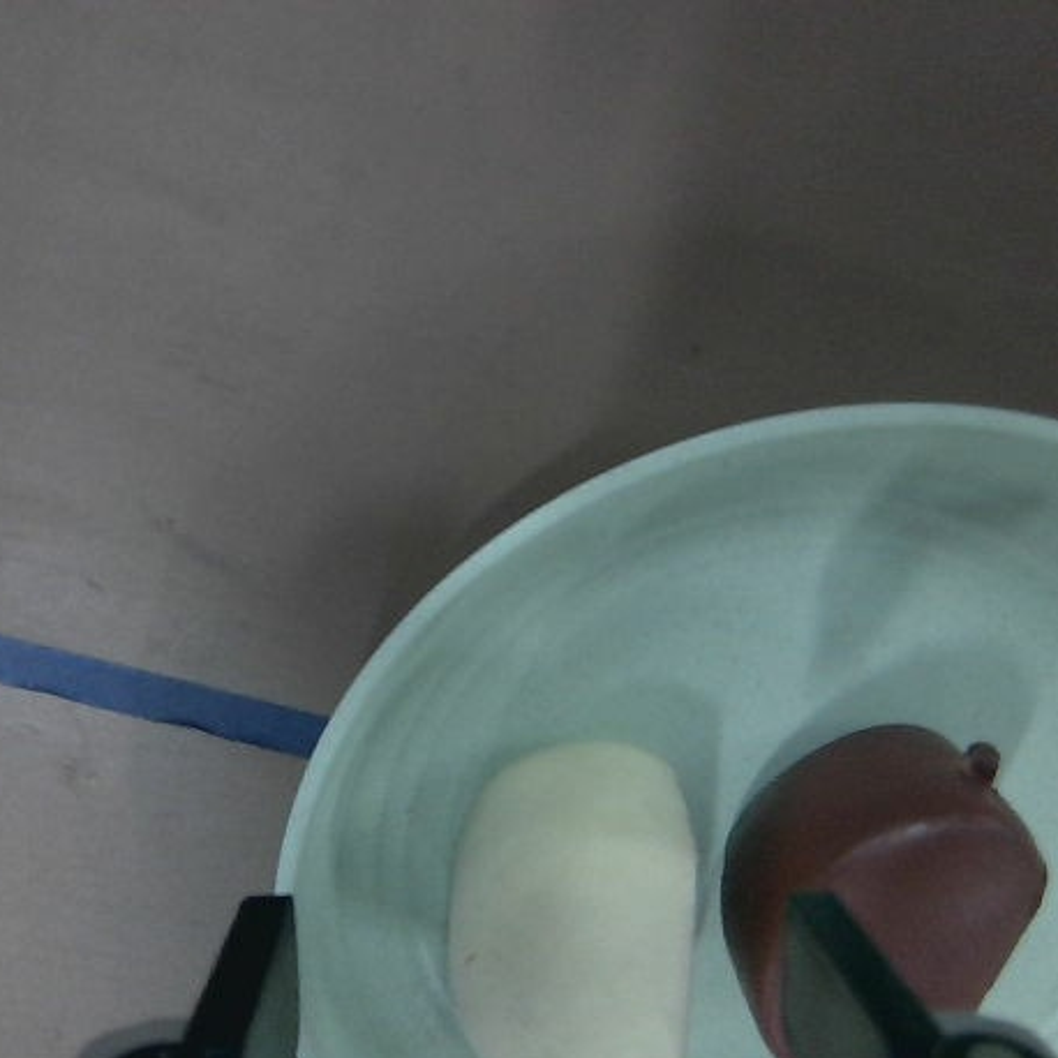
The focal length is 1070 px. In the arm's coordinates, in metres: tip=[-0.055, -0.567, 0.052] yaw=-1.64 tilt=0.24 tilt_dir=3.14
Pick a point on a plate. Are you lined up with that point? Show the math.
Plate: pixel (772, 587)
Spot straight below the gripper: (525, 874)
Offset right in the image ≈ 0.046 m
Offset up in the image ≈ 0.038 m
Image right, in the arm's axes = (cos(yaw), sin(yaw)) = (cos(-1.64), sin(-1.64)) = (-0.069, -0.998)
Image up, in the arm's axes = (-sin(yaw), cos(yaw)) = (0.998, -0.069)
Move = offset right · image right + offset up · image up = 0.046 · (-0.069, -0.998) + 0.038 · (0.998, -0.069) = (0.035, -0.049) m
Target = tip + move = (-0.055, -0.567) + (0.035, -0.049) = (-0.020, -0.616) m
Length of the move = √(0.035² + (-0.049)²) = 0.060 m
Lined up (within 0.02 m)? 0.060 ≥ 0.02, so no
